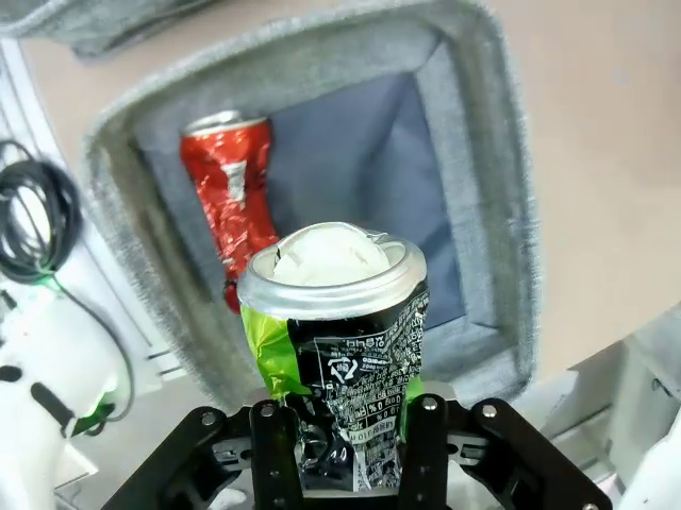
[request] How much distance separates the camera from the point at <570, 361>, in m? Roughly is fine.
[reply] About 0.38 m from the camera.
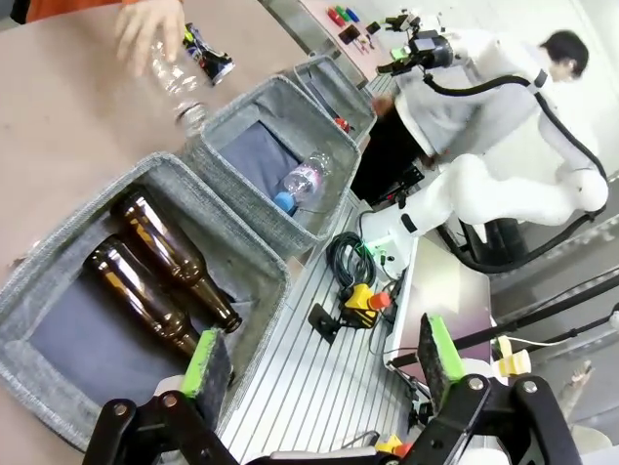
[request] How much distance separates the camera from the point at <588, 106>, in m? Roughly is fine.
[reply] About 2.28 m from the camera.
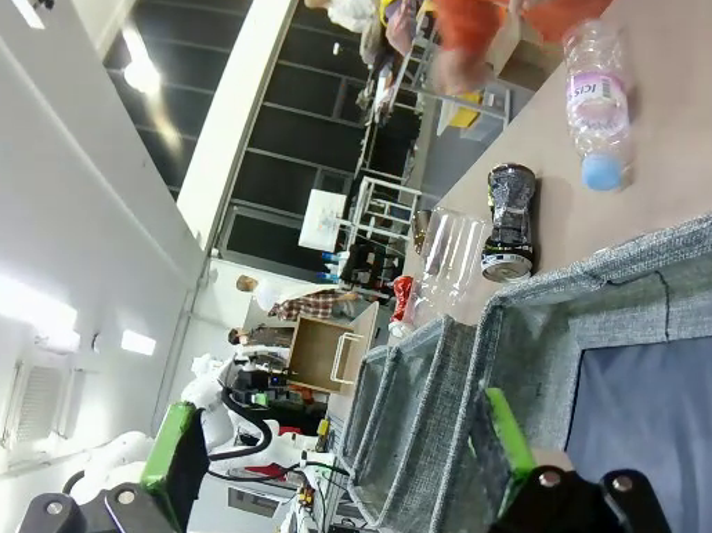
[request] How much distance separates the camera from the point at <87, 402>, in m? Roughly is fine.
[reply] About 3.28 m from the camera.
